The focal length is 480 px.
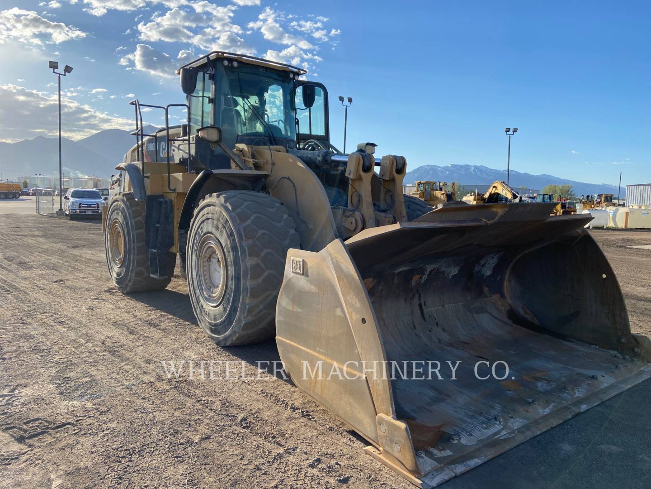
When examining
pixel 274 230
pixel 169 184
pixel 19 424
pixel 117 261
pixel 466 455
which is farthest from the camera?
pixel 117 261

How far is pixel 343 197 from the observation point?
525cm

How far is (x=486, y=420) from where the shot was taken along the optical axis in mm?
3168

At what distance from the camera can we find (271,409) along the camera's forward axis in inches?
139

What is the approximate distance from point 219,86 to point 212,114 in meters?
0.36

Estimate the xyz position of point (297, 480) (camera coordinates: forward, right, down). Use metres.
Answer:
(2.66, -0.16, 1.31)

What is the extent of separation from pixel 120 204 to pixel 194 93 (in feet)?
7.65

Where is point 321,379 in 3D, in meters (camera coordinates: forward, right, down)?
(3.29, -0.03, 0.92)

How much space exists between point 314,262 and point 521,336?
248cm

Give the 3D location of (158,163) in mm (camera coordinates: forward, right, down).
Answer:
(7098, -2489, -1199)

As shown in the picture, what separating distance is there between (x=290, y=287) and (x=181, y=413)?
3.92 feet

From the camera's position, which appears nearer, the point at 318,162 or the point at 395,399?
the point at 395,399

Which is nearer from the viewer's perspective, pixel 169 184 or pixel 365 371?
pixel 365 371

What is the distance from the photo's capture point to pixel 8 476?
2.70 m

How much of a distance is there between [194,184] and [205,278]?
1.04 metres

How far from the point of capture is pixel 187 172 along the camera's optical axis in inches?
254

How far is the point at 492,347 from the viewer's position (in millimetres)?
4348

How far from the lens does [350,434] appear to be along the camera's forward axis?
10.5ft

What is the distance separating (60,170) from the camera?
28547mm

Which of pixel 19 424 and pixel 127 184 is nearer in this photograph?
pixel 19 424

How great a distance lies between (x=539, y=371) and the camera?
3.95 meters

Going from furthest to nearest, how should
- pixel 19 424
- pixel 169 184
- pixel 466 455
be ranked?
pixel 169 184, pixel 19 424, pixel 466 455

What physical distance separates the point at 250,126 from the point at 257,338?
109 inches
